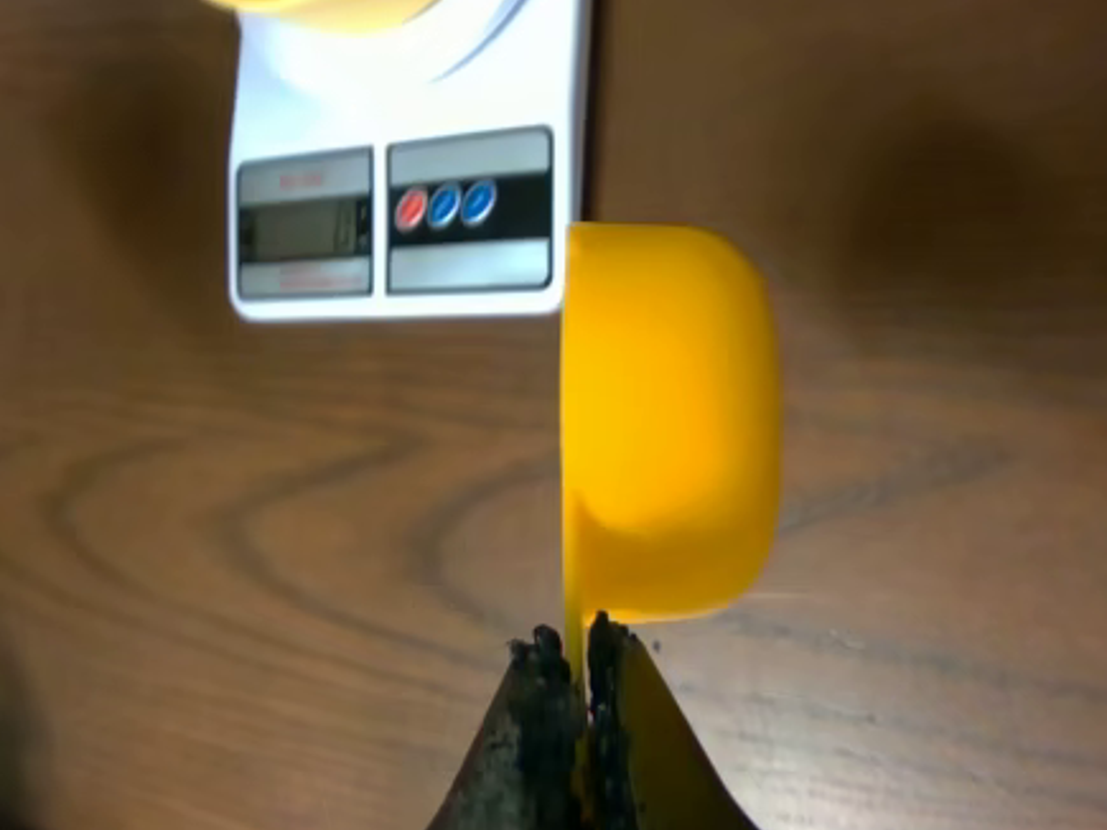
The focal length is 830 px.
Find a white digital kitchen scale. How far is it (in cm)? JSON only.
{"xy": [403, 189], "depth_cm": 30.2}
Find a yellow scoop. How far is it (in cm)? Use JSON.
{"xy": [670, 362], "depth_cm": 10.2}
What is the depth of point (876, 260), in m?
0.251
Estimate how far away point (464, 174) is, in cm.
29.1
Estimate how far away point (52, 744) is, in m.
0.379
